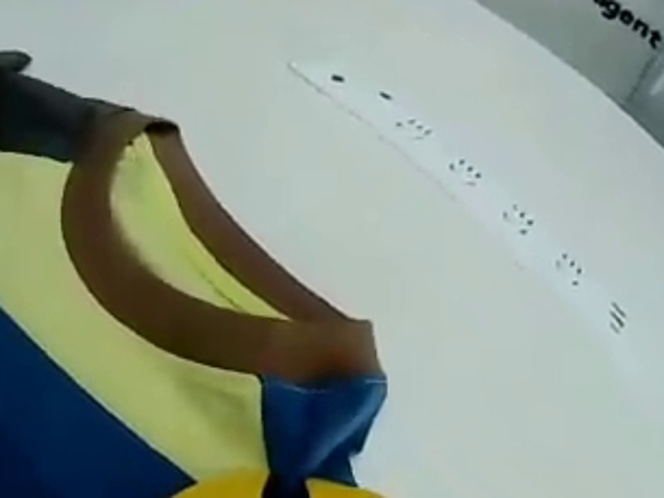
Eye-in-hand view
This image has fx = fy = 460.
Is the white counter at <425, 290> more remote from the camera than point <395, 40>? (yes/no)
No.
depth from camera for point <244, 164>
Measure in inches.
About 7.9in.
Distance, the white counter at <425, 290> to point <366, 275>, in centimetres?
About 2.7cm.
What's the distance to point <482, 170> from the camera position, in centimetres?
About 27.7cm.
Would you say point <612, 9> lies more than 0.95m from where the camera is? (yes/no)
Yes.
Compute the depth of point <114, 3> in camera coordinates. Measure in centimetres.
About 28.2cm.
